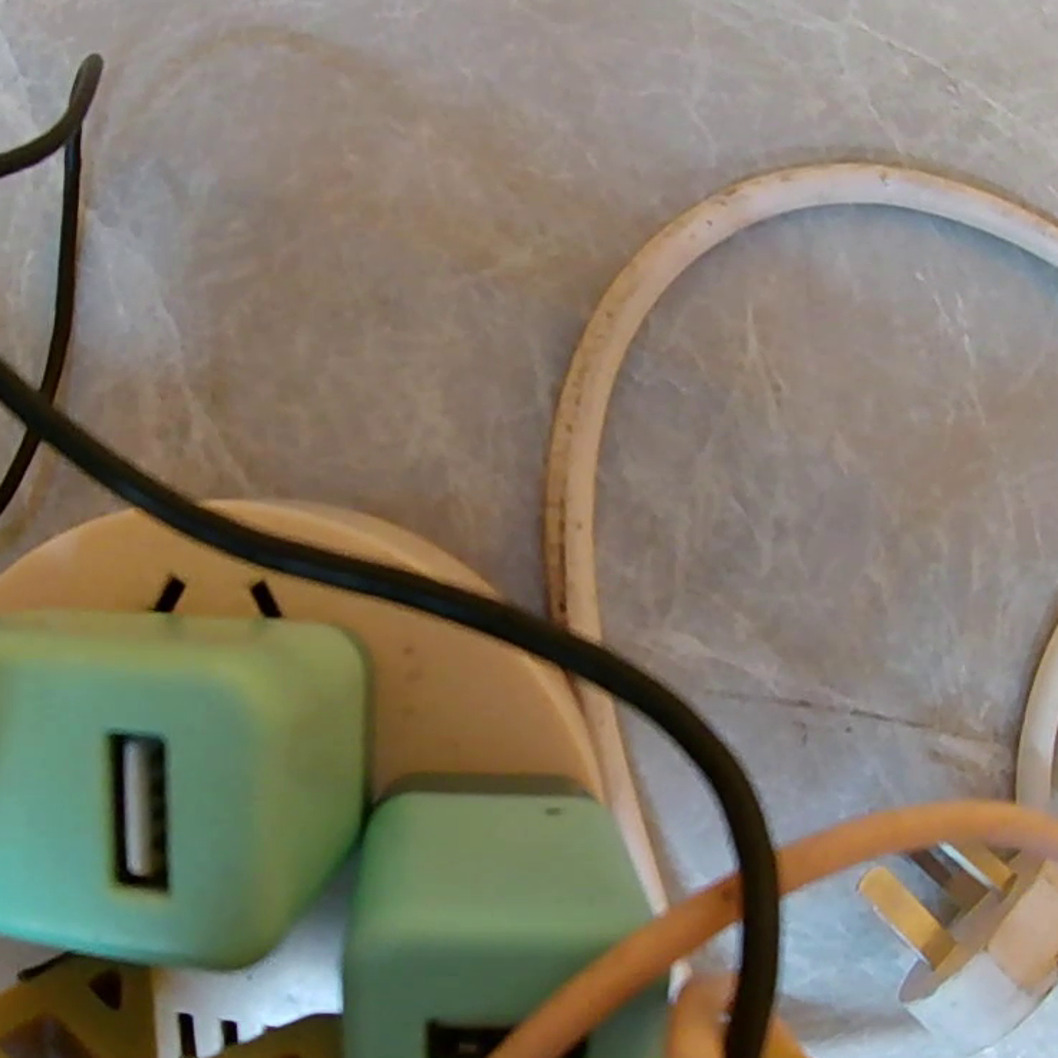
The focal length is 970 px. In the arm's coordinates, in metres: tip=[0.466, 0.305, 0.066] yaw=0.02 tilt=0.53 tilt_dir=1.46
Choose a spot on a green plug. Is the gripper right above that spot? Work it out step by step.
Green plug: at (487, 949)
Going straight down, the gripper lands at: (492, 1027)
Error right in the picture ≈ -0.003 m
Error up in the picture ≈ 0.019 m
Picture right, in the arm's axes = (cos(yaw), sin(yaw)) = (cos(0.02), sin(0.02)) = (1.000, 0.020)
Picture up, in the arm's axes = (-sin(yaw), cos(yaw)) = (-0.020, 1.000)
Move = error right × picture right + error up × picture up = -0.003 × (1.000, 0.020) + 0.019 × (-0.020, 1.000) = (-0.003, 0.019) m
New position = tip + move = (0.466, 0.305) + (-0.003, 0.019) = (0.463, 0.324) m
Length of the move = √((-0.003)² + 0.019²) = 0.019 m
Lined up (within 0.02 m)? 0.019 < 0.02, so yes
